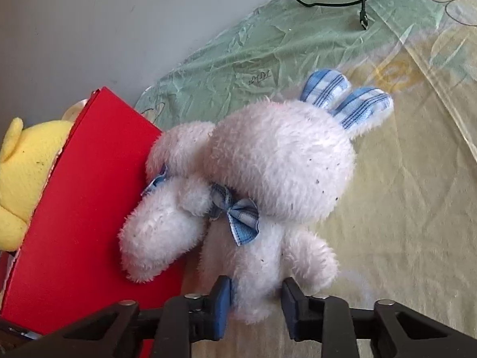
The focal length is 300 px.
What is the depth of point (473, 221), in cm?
11.5
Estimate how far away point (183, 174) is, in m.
0.17
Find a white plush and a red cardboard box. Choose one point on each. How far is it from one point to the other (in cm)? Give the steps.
White plush: pixel (159, 230), depth ≈ 16.2 cm
Red cardboard box: pixel (65, 274), depth ≈ 15.3 cm
Gap across the image ≈ 6.9 cm
Depth gap = 16.2 − 15.3 = 0.9 cm
Distance = √(gap across the image² + depth gap²) = √(6.9² + 0.9²) = 7.0 cm
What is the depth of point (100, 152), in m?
0.20
